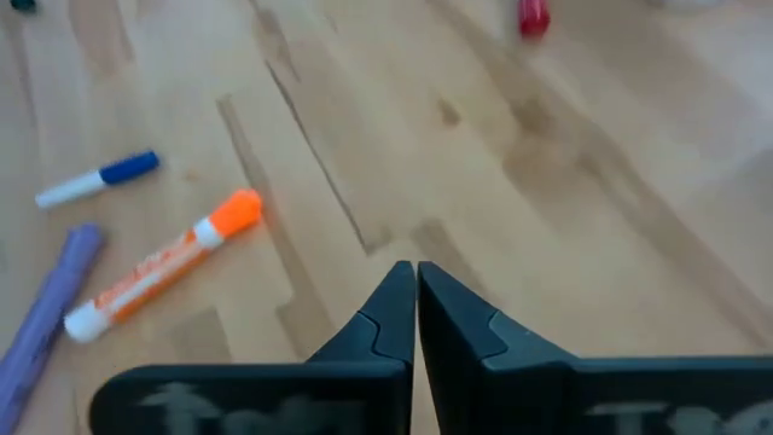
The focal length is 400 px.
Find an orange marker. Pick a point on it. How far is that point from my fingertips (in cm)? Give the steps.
Where the fingertips would meet: pixel (422, 282), depth: about 10.9 cm
Orange marker: pixel (163, 262), depth: about 21.7 cm
Ahead = object depth - fingertip depth = 21.7 - 10.9 = 10.8 cm
Right of the fingertips: about -13.3 cm
Down from the fingertips: about 0.8 cm
Distance = sqrt(ahead^2 + right^2 + down^2) = sqrt(10.8^2 + (-13.3)^2 + 0.8^2) = 17.2 cm
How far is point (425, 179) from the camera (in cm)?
22.5
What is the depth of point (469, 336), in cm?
6.6
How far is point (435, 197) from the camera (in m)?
0.220
